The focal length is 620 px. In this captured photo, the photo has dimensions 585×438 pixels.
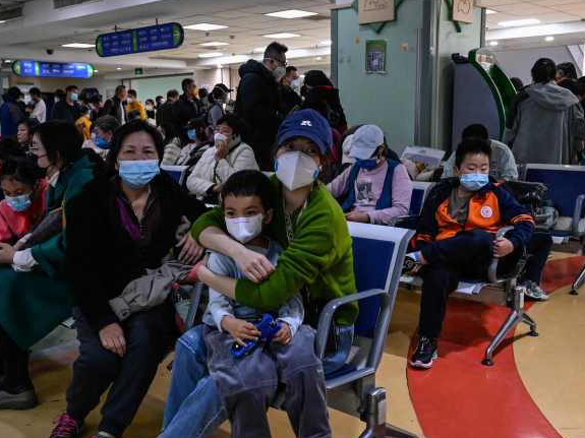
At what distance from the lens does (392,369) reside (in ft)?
9.98

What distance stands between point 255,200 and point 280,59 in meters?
3.08

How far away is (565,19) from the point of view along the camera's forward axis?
13557 millimetres

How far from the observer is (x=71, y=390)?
224 cm

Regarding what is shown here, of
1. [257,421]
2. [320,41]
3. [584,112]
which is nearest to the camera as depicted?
[257,421]

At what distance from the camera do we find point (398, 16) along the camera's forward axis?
6253mm

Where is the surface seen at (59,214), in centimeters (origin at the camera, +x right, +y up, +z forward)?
(-100, 2, 258)

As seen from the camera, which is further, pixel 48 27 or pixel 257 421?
pixel 48 27

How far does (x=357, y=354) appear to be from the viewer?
6.90ft

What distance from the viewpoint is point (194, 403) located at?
6.05 feet

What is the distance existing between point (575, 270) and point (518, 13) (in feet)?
29.0

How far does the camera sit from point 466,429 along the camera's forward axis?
2.47 metres

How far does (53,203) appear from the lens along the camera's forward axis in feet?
8.85

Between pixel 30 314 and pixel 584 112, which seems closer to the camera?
pixel 30 314

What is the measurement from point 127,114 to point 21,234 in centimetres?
638

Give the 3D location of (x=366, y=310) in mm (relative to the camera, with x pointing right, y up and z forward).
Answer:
(250, -311, 2130)

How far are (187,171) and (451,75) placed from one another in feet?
10.7

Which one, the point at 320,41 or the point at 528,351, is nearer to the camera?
the point at 528,351

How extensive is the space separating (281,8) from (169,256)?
9.49m

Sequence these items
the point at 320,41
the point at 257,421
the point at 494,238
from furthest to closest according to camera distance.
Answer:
the point at 320,41 > the point at 494,238 > the point at 257,421

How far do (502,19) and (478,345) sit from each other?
11.6m

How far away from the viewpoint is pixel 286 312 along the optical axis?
1.94 metres

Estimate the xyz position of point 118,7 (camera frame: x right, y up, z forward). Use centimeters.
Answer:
(-271, 330, 942)
